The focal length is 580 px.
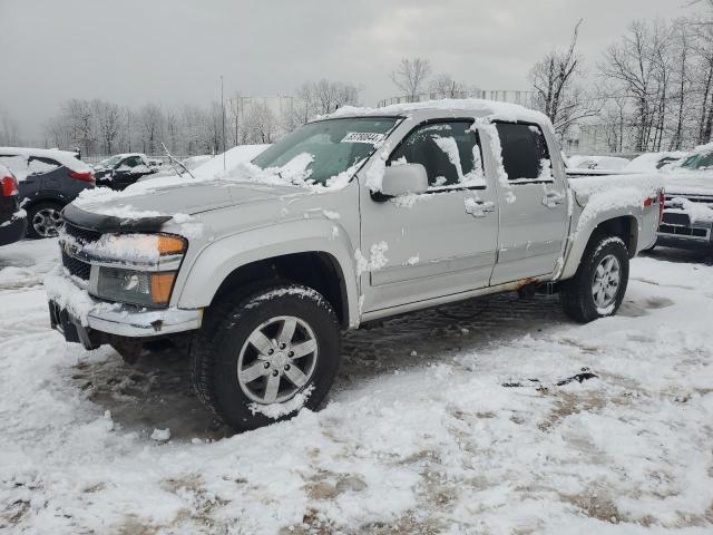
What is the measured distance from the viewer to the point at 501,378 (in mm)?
3938

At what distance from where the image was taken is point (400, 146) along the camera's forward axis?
12.2ft

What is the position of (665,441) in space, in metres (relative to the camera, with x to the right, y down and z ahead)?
(1.67, 0.94, 3.10)

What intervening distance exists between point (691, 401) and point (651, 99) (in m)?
45.7

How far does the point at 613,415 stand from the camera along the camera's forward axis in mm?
3404

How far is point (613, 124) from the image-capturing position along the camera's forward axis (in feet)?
157

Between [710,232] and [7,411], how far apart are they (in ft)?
27.0

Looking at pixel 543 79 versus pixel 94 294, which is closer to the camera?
pixel 94 294

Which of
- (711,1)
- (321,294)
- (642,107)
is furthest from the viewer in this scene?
(642,107)

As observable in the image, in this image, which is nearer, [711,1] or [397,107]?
[397,107]

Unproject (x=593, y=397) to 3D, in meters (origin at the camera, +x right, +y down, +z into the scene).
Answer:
(1.51, 0.83, 3.67)

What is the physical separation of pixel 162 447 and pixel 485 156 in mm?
2856

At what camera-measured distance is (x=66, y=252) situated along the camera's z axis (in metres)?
3.37

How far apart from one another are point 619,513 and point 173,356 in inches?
125

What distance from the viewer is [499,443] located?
3064mm

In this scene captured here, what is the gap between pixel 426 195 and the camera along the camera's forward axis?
3.73 m

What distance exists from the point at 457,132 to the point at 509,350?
68.7 inches

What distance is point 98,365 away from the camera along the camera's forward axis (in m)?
4.21

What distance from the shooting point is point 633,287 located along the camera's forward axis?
6.75m

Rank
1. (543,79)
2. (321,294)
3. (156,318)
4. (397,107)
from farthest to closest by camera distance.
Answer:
(543,79)
(397,107)
(321,294)
(156,318)

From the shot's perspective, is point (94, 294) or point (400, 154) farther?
point (400, 154)

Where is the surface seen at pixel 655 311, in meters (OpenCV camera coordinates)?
(2.93, 0.43, 5.65)

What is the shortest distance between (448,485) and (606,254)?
3.27 meters
